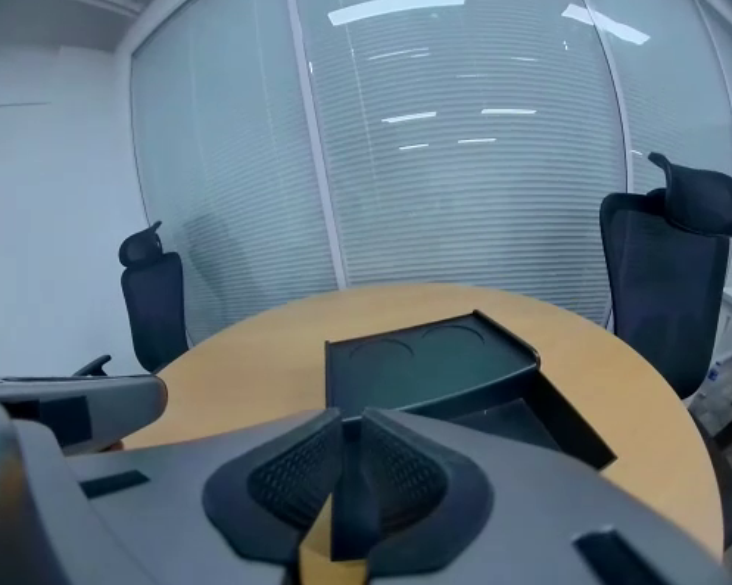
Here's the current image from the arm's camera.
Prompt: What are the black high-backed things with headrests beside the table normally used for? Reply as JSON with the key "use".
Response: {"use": "sitting on"}

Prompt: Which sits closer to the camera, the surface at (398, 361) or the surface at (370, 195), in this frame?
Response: surface at (398, 361)

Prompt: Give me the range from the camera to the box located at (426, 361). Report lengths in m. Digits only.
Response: 0.247

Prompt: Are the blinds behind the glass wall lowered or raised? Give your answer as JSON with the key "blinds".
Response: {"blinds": "lowered"}

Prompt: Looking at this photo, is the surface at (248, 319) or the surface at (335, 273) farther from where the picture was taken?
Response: surface at (335, 273)

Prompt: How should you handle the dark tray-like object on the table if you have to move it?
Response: Grip it firmly by an edge and keep it level, moving slowly so that no loose part slides off.

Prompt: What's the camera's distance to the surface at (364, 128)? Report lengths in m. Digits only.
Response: 0.606

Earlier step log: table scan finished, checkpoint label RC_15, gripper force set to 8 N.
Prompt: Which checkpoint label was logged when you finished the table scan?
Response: Checkpoint RC_15

